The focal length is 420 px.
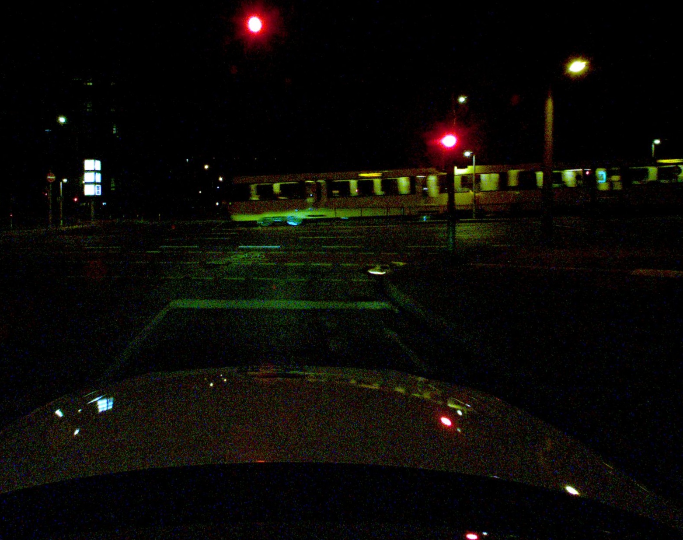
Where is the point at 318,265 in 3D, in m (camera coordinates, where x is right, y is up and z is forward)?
(-0.59, 0.09, 10.86)

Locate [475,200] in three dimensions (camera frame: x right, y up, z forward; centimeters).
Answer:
(825, 434, 2795)

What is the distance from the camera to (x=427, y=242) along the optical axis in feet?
56.4

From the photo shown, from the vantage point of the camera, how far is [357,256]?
42.5 feet

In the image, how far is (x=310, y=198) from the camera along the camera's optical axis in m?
27.8

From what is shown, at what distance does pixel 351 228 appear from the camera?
24.1m

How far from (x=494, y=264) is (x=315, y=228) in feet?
47.5

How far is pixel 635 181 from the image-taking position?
31206 millimetres

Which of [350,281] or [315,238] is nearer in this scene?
[350,281]

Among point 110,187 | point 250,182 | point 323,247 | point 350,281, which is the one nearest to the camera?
point 350,281

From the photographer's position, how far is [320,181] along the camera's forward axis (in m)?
27.8

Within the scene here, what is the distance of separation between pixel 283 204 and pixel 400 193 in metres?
7.85

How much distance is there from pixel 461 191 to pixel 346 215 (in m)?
7.49

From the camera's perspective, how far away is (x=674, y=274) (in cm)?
880

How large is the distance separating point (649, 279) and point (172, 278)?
8.63 meters

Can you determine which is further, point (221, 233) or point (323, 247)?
point (221, 233)

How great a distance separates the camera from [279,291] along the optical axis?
758 cm

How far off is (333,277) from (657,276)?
18.4ft

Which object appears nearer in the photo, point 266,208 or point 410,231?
point 410,231

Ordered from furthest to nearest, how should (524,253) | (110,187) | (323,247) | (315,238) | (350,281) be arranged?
(110,187) → (315,238) → (323,247) → (524,253) → (350,281)

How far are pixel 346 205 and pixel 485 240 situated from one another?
12.0m

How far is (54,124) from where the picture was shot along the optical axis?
53.0 meters

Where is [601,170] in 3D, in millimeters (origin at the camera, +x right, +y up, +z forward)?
(16039, 6304, 29275)
